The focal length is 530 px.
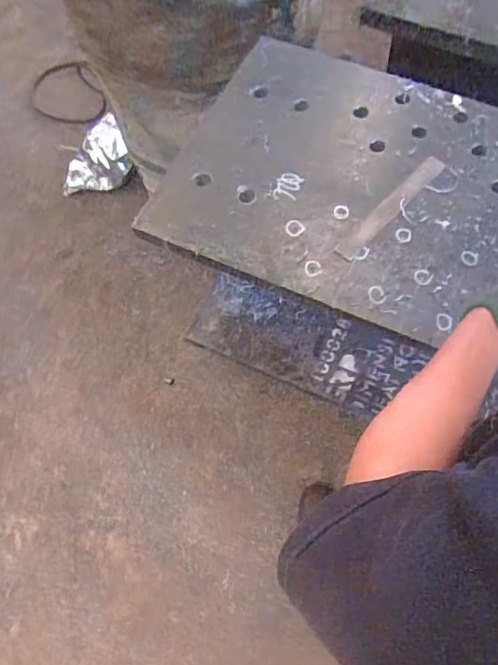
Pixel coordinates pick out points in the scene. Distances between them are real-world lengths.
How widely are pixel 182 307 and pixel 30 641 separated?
1.003m

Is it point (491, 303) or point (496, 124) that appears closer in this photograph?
point (491, 303)

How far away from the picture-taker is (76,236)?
1874 millimetres

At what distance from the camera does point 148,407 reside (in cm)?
152.2

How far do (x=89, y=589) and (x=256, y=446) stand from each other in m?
0.575

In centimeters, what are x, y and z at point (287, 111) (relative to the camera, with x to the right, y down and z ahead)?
(6.6, -35.6, 91.9)

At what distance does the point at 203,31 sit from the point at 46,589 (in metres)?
1.362

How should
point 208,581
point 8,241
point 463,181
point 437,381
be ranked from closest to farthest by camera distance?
point 437,381, point 463,181, point 208,581, point 8,241

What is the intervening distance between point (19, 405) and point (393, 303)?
1238 millimetres

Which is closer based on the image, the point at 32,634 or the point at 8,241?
the point at 32,634

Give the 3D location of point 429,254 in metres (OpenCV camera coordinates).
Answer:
(0.261, -0.109, 0.763)

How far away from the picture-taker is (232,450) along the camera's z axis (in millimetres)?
1440

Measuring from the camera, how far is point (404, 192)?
2.683 feet

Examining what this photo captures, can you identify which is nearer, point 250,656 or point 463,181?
point 463,181

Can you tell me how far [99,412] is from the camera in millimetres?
1534

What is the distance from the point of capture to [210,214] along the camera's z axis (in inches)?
32.37

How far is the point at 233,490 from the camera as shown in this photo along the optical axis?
1386mm

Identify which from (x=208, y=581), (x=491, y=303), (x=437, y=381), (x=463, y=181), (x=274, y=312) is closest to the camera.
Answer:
(x=437, y=381)

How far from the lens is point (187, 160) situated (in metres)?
0.872

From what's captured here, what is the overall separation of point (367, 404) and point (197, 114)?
82.7cm

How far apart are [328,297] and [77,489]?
3.377 feet

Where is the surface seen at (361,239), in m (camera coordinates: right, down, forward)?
(0.167, -0.132, 0.787)

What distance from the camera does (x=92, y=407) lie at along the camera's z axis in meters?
1.558
